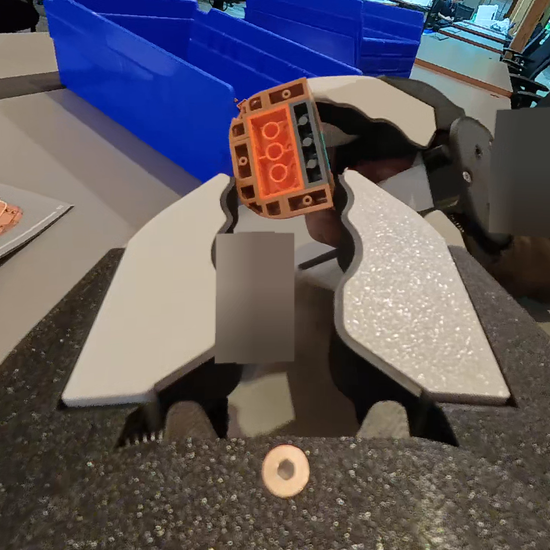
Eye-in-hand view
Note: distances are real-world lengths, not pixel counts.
* **Euclidean the spot at pixel (22, 324)–the spot at pixel (18, 58):** 423 mm.
* **greater camera distance (the spot at pixel (392, 218), the spot at pixel (264, 378)):** The spot at pixel (264, 378).
* **nearer of the spot at pixel (211, 188) and the spot at pixel (18, 58):** The spot at pixel (211, 188).
* **the spot at pixel (336, 229) camera range:** 240 mm.
